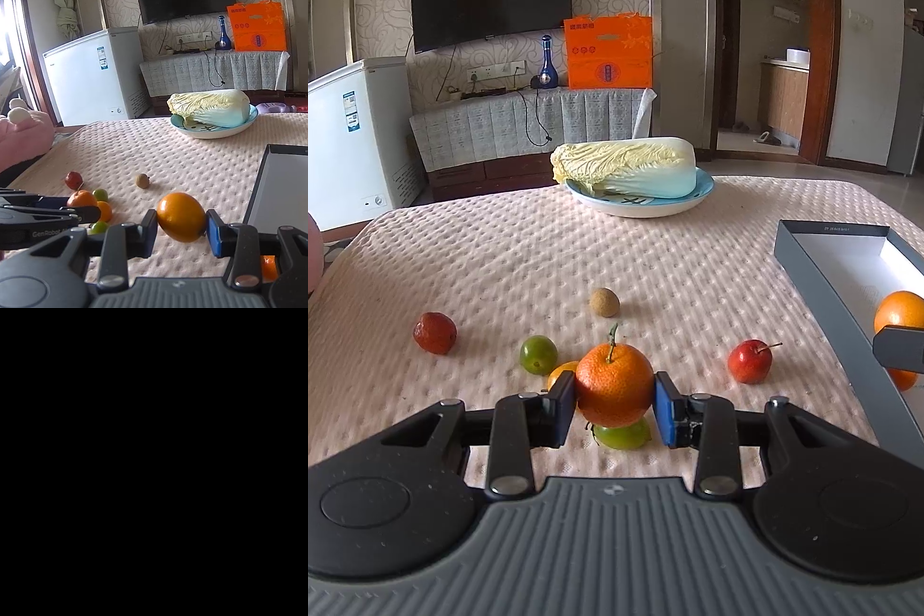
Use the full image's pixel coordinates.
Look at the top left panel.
How much is the distance from the smooth orange at (182, 217) to the pink plush toy at (5, 134), in inches? Answer in JSON.

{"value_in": 22.3}

If I'm looking through this camera, how far away is the pink plush toy at (5, 134), in inches? Answer in JSON.

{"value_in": 20.2}

distance camera the smooth orange at (182, 217)
Give it in inches. Answer in JSON.

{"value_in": 5.0}

